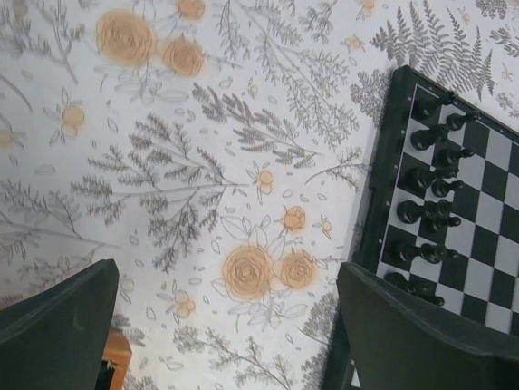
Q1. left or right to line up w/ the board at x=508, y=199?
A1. Right

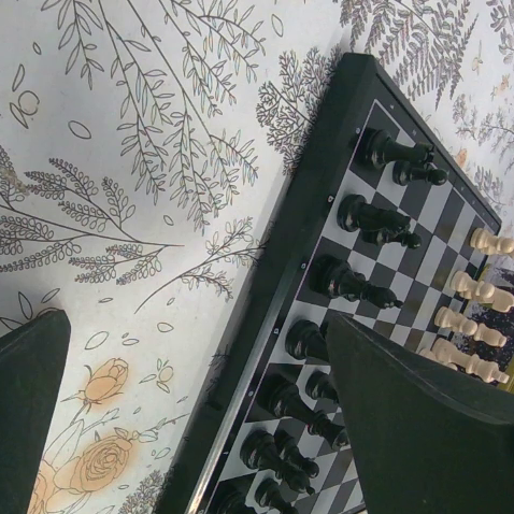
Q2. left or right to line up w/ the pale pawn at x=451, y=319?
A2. Right

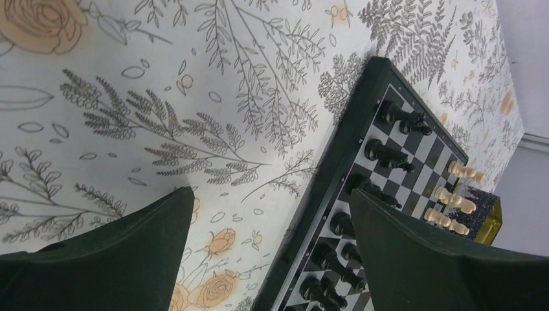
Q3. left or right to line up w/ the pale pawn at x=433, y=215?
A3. Right

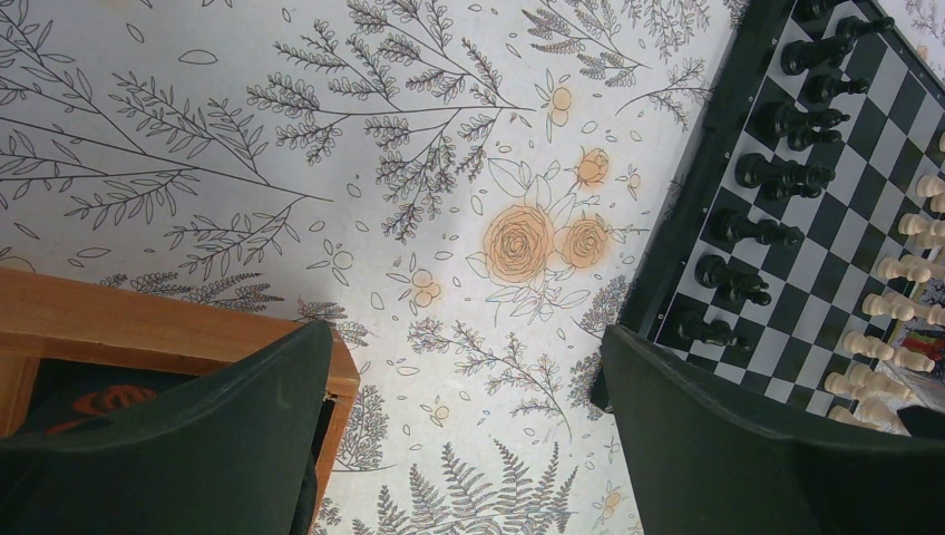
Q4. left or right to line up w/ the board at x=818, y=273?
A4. Right

